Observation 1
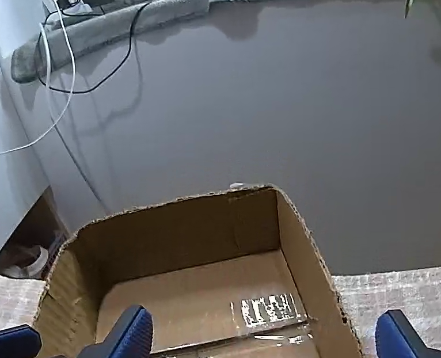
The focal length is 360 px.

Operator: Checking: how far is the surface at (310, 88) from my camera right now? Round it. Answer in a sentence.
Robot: I'd estimate 0.55 meters.
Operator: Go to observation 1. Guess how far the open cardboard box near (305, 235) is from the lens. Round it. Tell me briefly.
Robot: Roughly 0.20 meters from the viewpoint.
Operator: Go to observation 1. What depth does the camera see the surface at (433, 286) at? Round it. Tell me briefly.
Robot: 0.21 meters, roughly.
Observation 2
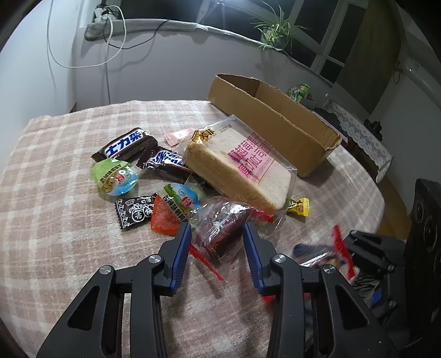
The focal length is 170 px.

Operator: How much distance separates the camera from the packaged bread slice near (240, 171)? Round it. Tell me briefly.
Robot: 0.14 meters.
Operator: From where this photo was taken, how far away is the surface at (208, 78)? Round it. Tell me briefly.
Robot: Roughly 0.64 meters.
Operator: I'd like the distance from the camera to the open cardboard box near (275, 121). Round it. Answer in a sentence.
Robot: I'd say 0.22 meters.
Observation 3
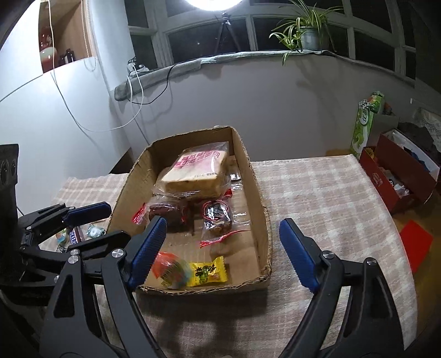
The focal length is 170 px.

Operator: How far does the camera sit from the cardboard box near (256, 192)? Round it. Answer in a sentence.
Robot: The depth is 0.17 meters.
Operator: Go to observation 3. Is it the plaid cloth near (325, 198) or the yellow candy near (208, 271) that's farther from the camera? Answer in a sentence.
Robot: The plaid cloth lies farther out.
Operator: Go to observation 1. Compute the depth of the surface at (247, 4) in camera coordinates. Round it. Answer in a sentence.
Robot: The camera is 0.49 meters from the surface at (247, 4).
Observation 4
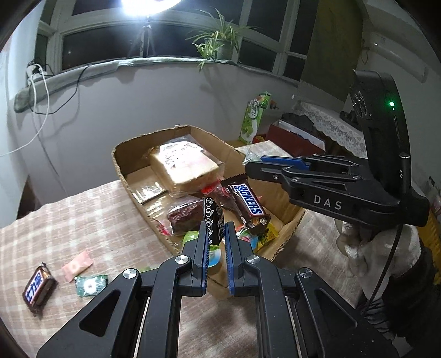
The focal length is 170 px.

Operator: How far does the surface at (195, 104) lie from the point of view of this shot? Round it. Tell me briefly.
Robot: Around 0.67 meters.
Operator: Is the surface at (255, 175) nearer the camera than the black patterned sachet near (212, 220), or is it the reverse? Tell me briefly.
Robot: Going with the black patterned sachet near (212, 220).
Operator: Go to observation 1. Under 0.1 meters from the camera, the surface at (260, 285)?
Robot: no
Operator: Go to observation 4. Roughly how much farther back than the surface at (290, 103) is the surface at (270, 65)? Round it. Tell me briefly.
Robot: Just about 0.56 meters.
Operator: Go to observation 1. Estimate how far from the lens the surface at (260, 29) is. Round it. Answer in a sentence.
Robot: I'd estimate 0.51 meters.
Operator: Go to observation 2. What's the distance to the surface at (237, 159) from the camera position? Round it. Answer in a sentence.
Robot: That's 0.15 meters.
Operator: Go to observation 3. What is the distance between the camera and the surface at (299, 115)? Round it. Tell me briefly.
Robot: Roughly 0.59 meters from the viewpoint.
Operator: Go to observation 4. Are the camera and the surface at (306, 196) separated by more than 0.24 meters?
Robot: no
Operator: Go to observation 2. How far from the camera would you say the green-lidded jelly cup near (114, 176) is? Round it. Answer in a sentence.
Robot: It's roughly 0.13 meters from the lens.
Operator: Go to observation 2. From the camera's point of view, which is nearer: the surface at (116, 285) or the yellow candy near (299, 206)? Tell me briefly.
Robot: The surface at (116, 285), I think.
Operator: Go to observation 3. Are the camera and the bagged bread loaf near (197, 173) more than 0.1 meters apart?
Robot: yes
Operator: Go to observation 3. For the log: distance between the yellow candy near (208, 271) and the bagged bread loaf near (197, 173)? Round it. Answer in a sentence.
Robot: It's about 0.12 meters.
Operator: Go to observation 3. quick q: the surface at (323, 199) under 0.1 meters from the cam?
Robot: no
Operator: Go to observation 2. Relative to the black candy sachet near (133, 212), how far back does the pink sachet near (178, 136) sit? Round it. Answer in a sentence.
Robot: The pink sachet near (178, 136) sits 0.08 meters further back.
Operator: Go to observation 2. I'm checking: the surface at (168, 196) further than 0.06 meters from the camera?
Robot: yes
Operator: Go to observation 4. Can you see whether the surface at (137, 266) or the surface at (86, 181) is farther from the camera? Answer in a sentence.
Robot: The farther one is the surface at (86, 181).
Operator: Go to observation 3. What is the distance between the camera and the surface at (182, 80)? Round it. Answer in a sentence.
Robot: That's 0.56 meters.
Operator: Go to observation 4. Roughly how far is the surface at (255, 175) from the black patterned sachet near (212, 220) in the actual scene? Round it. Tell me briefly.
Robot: Around 0.08 meters, point to point.
